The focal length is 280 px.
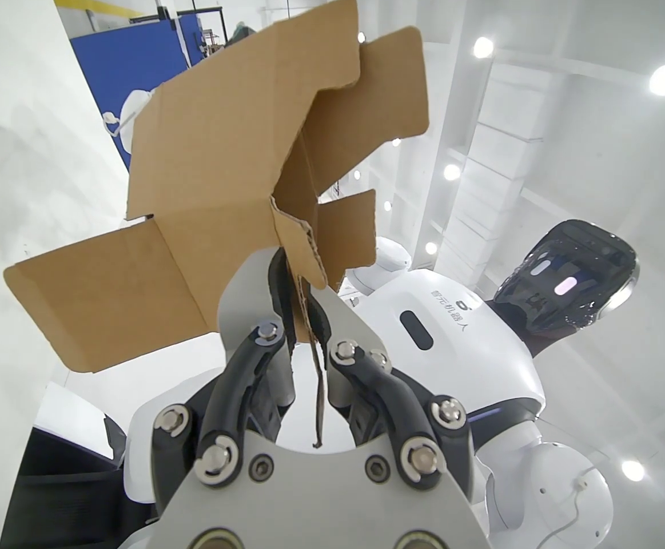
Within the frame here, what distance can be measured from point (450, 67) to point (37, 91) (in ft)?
18.192

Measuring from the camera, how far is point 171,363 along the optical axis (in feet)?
6.923

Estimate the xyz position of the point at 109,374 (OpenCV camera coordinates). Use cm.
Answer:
(-116.0, 52.1, 131.4)

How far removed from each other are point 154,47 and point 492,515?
1406 mm

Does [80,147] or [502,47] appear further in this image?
[502,47]

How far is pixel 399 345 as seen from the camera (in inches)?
15.95

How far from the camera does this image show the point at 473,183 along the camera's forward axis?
4.902 metres

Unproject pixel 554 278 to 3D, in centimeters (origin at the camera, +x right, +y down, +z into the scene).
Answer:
(39.3, 0.6, 48.5)

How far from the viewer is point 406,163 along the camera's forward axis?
219.87 inches

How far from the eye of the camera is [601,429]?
334.2 cm

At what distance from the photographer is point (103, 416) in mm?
722

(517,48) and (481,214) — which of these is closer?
(517,48)

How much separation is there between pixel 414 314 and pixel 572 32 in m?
4.851

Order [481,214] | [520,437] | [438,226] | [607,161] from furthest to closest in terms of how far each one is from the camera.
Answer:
[438,226]
[481,214]
[607,161]
[520,437]

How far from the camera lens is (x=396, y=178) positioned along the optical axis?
575.6cm

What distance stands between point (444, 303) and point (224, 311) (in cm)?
37.9

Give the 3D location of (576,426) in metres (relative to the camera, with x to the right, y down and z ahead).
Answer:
(3.404, 2.105, 3.653)

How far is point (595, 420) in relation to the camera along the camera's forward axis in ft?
11.212

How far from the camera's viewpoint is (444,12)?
4201mm

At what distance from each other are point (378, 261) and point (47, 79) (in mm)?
616

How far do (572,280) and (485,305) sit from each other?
17.1 centimetres

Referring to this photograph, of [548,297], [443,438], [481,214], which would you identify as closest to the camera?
[443,438]

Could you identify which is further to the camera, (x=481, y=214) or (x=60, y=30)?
(x=481, y=214)
